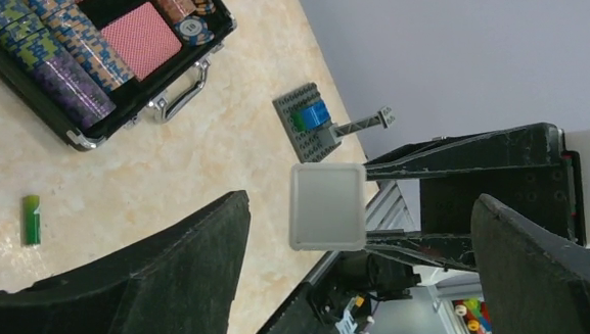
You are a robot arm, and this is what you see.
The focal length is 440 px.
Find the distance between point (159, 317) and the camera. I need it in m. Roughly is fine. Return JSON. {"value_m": 0.09}
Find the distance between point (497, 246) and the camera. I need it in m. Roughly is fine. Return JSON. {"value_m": 0.11}
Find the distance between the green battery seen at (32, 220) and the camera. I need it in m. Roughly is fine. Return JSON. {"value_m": 0.42}
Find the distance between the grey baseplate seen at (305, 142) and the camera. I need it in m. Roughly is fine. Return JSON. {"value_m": 0.75}
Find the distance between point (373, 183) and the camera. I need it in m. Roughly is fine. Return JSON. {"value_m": 0.92}
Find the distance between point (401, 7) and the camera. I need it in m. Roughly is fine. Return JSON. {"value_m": 0.83}
